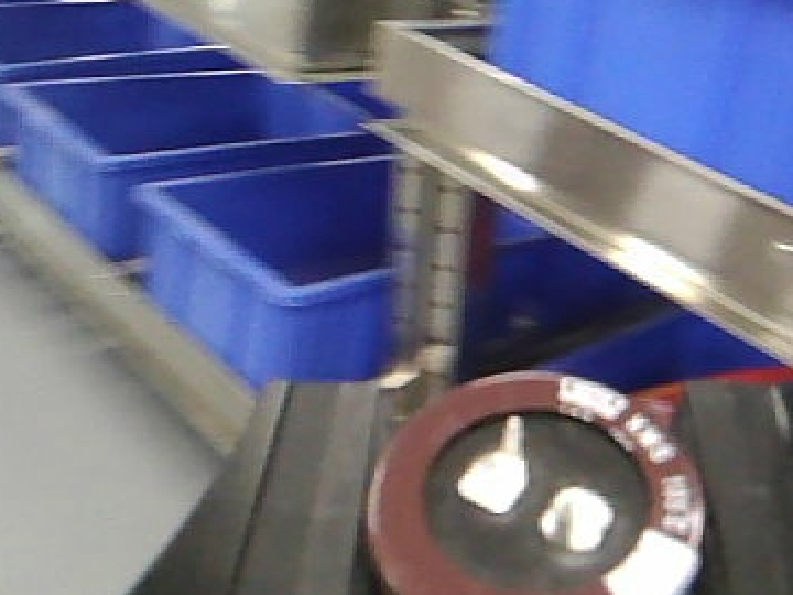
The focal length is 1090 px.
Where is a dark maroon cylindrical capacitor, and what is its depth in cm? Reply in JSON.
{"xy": [534, 499], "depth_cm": 9.7}
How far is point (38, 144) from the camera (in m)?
1.72
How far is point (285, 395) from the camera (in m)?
0.11
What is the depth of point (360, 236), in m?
1.69
